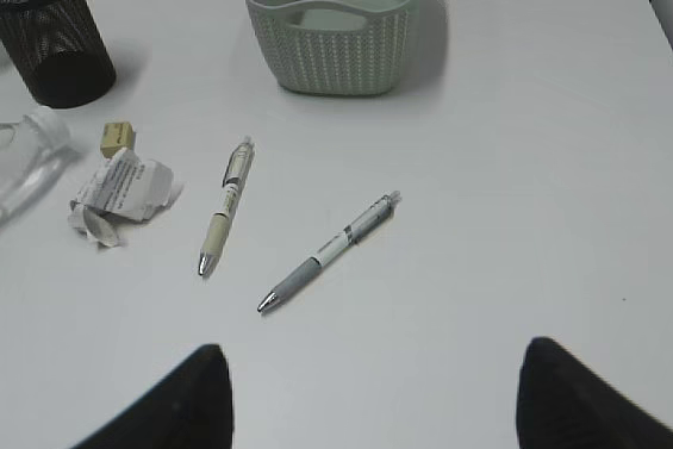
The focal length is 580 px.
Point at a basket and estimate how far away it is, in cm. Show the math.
Position in the image: (324, 47)
Edge pixels: (261, 47), (413, 47)
Size in pixels = 413 - 261 = 152 px
True size ≈ 13.1 cm
Depth = focal length · true size / size in pixels = 580 · 13.1 / 152 = 50.0 cm
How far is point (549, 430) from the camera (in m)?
0.103
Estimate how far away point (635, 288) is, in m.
0.399
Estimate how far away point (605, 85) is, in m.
0.536
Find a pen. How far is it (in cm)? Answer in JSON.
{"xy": [382, 209], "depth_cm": 43.9}
